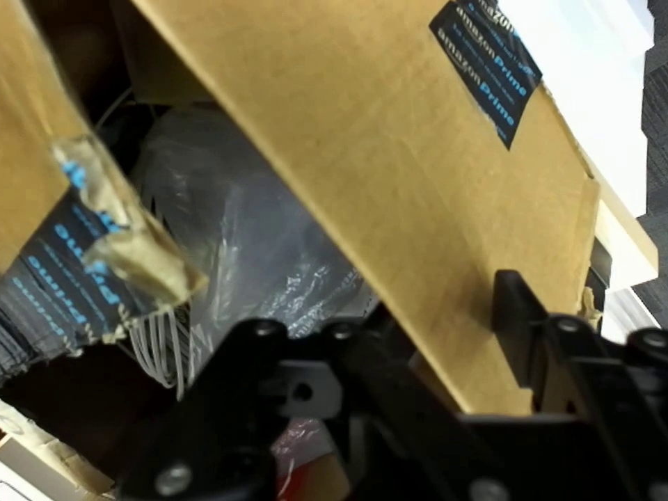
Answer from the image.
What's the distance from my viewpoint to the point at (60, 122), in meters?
0.102 meters
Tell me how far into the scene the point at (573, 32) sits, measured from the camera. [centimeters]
50.0 centimeters
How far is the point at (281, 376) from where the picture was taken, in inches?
4.5 inches
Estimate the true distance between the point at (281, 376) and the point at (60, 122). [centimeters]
6.8 centimeters
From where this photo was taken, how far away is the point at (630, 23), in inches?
27.5 inches
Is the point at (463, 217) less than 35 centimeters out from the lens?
Yes
